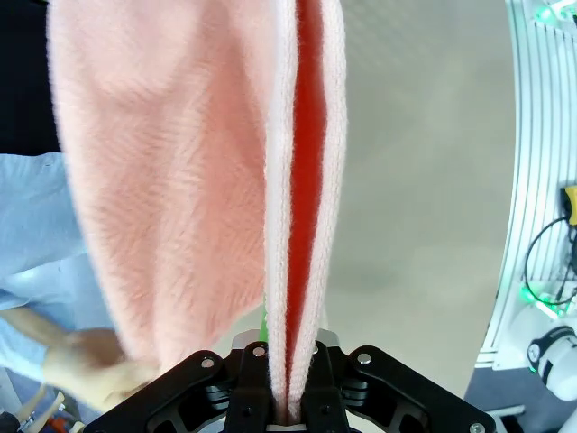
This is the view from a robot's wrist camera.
<question>Find the depth of the point at (28, 160). Tell me briefly.</question>
<answer>Roughly 29 cm.</answer>
<question>distance from camera to the point at (473, 19)? Tell me briefly.</question>
<answer>Maybe 38 cm.</answer>
<question>What's the z-distance of the point at (62, 409) from the camera? Tell me briefly.</question>
<answer>It's roughly 203 cm from the lens.</answer>
<question>Where along the depth axis is the point at (437, 208), counting from the camera? Tell me briefly.</question>
<answer>46 cm or so.</answer>
<question>What depth does the camera see the point at (374, 20) at? Tell me briefly.</question>
<answer>Depth: 41 cm.</answer>
<question>If you stretched a string from the point at (28, 160) straight to the point at (358, 108), how long would it be? Tell me briefly.</question>
<answer>Close to 44 cm.</answer>
